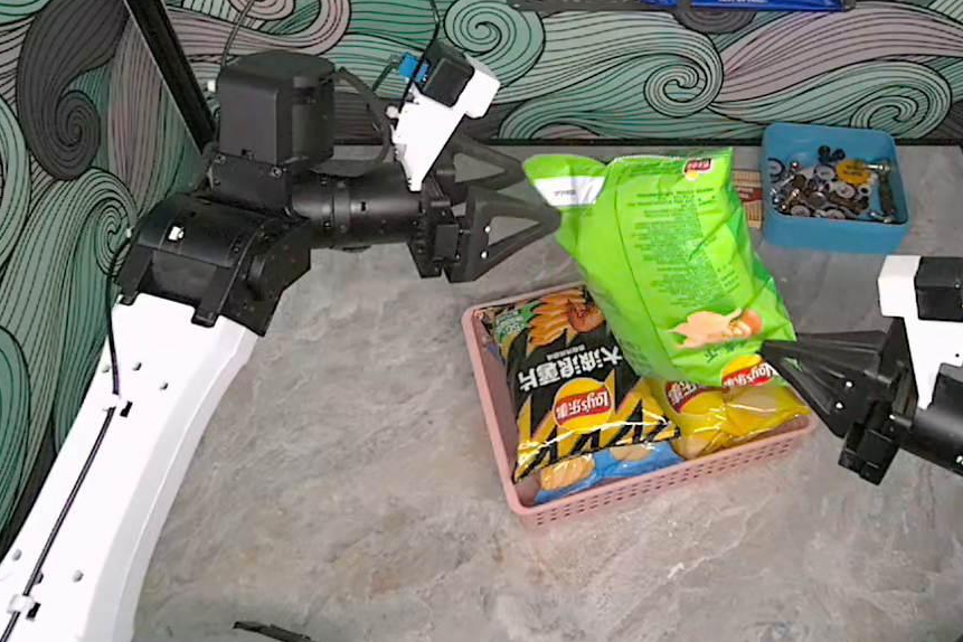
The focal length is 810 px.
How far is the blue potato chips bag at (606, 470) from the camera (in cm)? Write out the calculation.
Edges: (534, 494), (678, 446)
Actual span ≈ 16.1 cm
Span in pixels = √((678 - 534)² + (494 - 446)²) = 152 px
Distance from the camera = focal length · actual span / span in pixels = 810 · 16.1 / 152 = 85.8 cm
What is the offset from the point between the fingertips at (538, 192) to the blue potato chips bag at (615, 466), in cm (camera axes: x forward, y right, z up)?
25.2, 7.5, -28.5
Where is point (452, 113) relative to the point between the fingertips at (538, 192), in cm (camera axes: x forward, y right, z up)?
-8.1, -5.4, 5.0
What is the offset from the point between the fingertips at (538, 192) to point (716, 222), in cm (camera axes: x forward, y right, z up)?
-10.0, 11.4, -2.0
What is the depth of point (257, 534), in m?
0.865
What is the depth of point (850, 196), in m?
1.165
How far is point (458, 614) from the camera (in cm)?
81.6
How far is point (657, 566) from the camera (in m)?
0.844
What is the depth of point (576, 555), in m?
0.852
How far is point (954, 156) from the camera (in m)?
1.231
